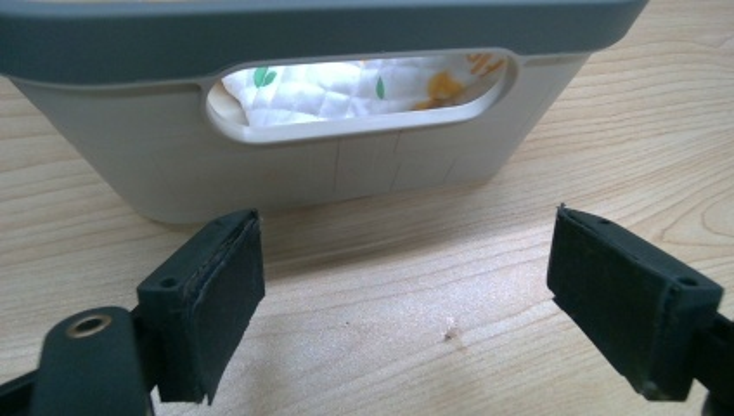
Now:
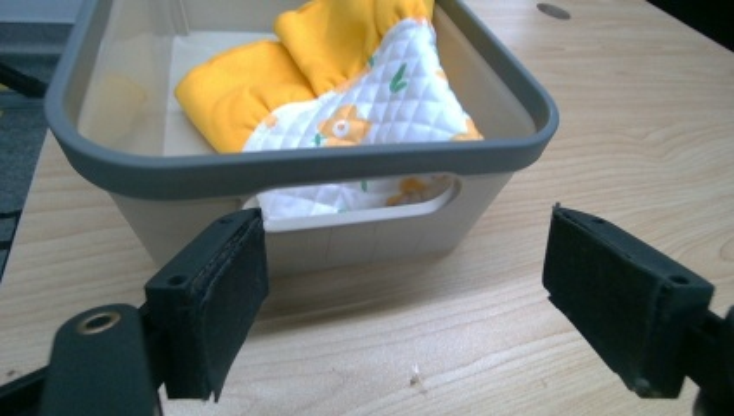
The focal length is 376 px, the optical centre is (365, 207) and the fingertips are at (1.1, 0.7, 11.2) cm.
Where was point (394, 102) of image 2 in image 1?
out of view
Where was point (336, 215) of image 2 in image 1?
[345, 121]
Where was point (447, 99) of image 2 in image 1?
out of view
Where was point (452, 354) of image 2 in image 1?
[496, 302]
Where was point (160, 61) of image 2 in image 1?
out of view
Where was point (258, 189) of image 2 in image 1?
[226, 69]
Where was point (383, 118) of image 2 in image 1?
out of view
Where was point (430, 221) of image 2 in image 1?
[469, 132]
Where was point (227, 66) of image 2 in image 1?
out of view
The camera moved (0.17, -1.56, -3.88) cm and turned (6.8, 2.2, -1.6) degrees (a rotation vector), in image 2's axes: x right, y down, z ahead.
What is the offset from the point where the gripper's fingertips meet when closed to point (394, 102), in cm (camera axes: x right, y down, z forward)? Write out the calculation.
Match in image 1: out of view, so can't triangulate
Estimated depth ≈ 18.2 cm
Right of the camera = (x - centre x) · depth / focal length = (394 - 365) · 18.2 / 376 = 1.4 cm
Down from the camera = (y - centre y) · depth / focal length = (102 - 207) · 18.2 / 376 = -5.1 cm
Offset = (right, down, depth) - fingertips = (1.4, -5.1, 18.2) - (1.1, 0.7, 11.2) = (0.3, -5.8, 7.0) cm
Would closing now pinch that exact spot? no
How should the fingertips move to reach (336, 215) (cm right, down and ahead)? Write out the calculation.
Match in image 1: (345, 121)
Lens distortion: small
Corrected for the turn = (345, 121) rotated by (-6.8, -2.2, 1.6) degrees = (333, 166)
Disparity in y = 166 - 215 = -49 px
Pixels from centre = 166 - 207 = -41 px
Depth = (focal length · move down - pixels from centre · move ahead) / disparity = (376 · (-1.56) - (-41) · (-3.88)) / (-49) = (-586.56 - 159.08) / (-49) = -745.64 / (-49) = 15.2 cm
Right of the camera = (x - centre x) · depth / focal length = (336 - 365) · 15.2 / 376 = -1.2 cm
Down from the camera = (y - centre y) · depth / focal length = (215 - 207) · 15.2 / 376 = 0.3 cm
Offset = (right, down, depth) - fingertips = (-1.2, 0.3, 15.2) - (1.1, 0.7, 11.2) = (-2.3, -0.4, 4.0) cm
Would closing now pinch that exact spot? no
